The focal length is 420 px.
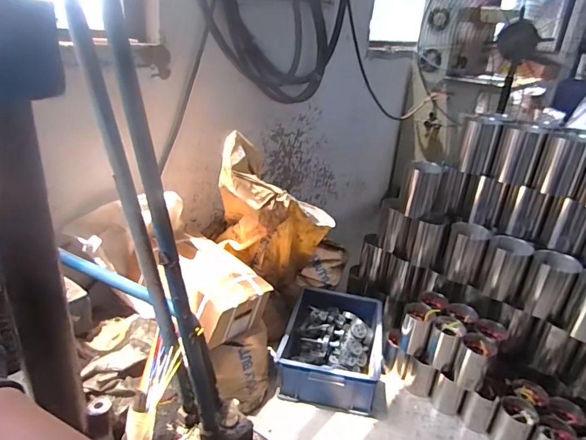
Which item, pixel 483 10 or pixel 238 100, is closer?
pixel 238 100

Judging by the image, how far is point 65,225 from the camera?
1.10 m

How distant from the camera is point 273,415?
119.3 cm

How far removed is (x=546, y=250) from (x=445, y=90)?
4.131 feet

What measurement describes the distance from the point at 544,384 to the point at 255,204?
3.188 ft

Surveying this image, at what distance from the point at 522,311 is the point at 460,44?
1.56 meters

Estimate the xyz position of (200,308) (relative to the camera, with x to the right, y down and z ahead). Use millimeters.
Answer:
(-236, 225, 1084)

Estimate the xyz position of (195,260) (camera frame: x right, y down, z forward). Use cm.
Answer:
(-27.1, 11.1, 117.7)

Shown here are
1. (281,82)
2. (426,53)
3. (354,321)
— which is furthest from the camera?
(426,53)

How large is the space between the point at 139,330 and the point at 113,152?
461 millimetres

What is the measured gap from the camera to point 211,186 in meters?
1.47

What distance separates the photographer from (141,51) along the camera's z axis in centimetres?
112.9

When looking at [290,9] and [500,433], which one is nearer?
[500,433]

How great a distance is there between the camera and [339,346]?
4.354 feet

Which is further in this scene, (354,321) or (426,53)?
(426,53)

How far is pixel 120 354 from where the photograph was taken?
831 millimetres

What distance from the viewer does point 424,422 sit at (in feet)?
4.02

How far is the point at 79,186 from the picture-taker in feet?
3.55

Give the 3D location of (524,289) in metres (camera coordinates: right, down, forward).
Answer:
(0.662, 0.197, 1.211)

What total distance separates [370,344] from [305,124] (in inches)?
36.05

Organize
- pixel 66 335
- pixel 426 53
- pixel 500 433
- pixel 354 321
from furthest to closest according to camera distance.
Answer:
1. pixel 426 53
2. pixel 354 321
3. pixel 500 433
4. pixel 66 335

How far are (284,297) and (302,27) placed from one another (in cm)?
95.0

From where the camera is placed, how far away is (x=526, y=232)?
1278 millimetres
